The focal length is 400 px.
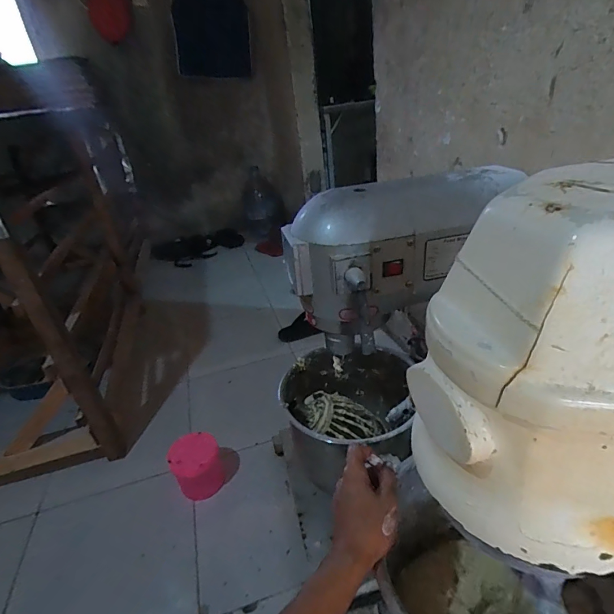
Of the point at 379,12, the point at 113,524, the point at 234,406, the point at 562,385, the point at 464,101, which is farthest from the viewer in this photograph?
the point at 234,406

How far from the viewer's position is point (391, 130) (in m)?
1.205

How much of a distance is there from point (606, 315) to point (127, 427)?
1300 millimetres

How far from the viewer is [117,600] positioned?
2.864ft

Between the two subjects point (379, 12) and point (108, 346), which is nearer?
point (379, 12)

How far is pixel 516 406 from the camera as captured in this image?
9.07 inches

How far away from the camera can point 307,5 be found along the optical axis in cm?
210.8

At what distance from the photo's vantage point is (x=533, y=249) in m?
0.227

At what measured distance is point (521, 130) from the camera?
74.6cm

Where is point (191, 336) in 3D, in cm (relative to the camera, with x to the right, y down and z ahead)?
(-47.9, 12.1, 164.8)

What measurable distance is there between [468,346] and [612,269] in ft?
0.280

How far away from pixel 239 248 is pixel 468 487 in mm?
2480

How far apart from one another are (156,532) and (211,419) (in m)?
0.458

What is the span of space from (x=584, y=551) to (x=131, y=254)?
8.840ft

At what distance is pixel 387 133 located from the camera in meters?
1.236

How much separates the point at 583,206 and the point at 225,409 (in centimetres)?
135.7

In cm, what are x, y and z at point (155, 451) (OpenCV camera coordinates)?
(-48.4, 46.1, 126.8)

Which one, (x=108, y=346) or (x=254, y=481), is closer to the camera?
(x=254, y=481)

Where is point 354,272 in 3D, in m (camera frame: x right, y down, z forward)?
(0.067, -0.048, 0.558)

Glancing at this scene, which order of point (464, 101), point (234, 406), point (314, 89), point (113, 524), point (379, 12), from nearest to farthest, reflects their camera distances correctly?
point (464, 101) → point (113, 524) → point (379, 12) → point (234, 406) → point (314, 89)

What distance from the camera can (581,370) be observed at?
0.212 m

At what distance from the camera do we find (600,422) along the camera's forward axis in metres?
0.213
